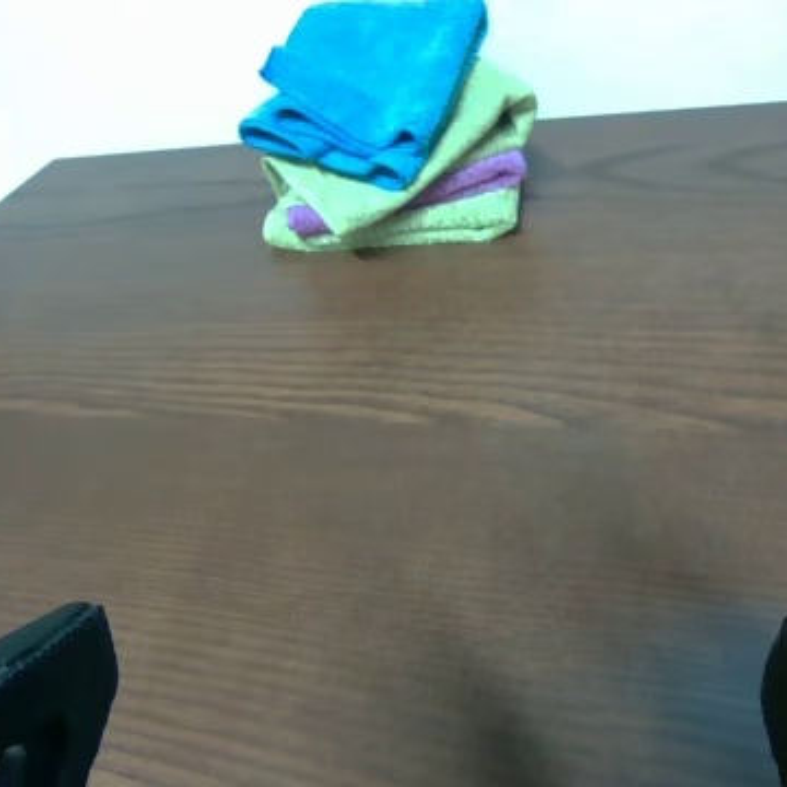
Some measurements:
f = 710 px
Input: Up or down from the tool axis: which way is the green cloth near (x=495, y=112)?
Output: Up.
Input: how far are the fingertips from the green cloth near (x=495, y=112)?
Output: Around 15.1 in.
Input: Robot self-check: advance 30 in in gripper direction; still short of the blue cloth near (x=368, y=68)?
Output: No.
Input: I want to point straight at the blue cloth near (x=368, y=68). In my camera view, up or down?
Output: Up.
